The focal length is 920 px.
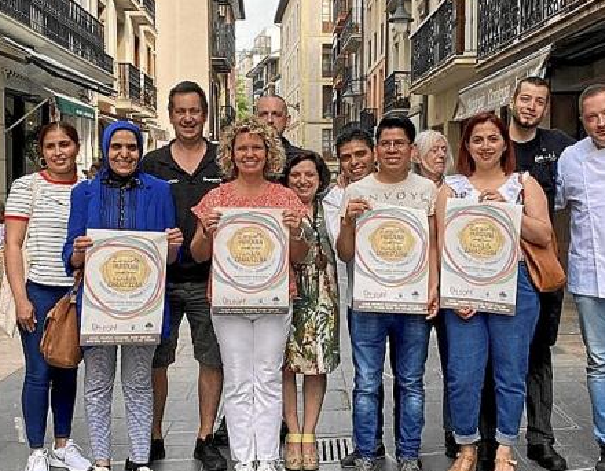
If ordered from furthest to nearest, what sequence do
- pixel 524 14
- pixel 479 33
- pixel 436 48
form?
pixel 436 48, pixel 479 33, pixel 524 14

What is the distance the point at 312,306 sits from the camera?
4.89m

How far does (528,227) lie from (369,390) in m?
1.16

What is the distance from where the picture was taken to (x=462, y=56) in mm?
17313

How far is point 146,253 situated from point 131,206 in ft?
0.82

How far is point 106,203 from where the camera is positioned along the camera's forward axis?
14.7 feet

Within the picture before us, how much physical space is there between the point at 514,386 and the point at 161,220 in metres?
1.96

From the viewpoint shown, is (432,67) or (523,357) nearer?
(523,357)

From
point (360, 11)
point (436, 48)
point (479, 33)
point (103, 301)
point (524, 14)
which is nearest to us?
point (103, 301)

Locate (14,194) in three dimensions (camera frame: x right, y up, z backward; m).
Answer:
(-1.49, 0.21, -4.75)

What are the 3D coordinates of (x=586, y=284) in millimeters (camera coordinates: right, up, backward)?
(1488, -259, -4821)

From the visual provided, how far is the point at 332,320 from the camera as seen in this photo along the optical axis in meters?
4.95

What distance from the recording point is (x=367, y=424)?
4.81 m

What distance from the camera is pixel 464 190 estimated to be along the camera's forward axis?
4.63 meters

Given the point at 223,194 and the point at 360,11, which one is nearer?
the point at 223,194

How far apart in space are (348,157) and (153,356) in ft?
4.92

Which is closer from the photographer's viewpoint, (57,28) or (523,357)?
(523,357)

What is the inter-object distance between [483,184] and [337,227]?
79 centimetres

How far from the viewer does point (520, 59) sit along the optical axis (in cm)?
1357

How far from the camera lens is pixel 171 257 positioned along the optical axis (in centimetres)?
462

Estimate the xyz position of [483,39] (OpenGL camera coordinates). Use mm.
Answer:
(3134, 3407, -15796)

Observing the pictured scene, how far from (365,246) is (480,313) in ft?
2.21

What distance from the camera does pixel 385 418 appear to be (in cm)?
616
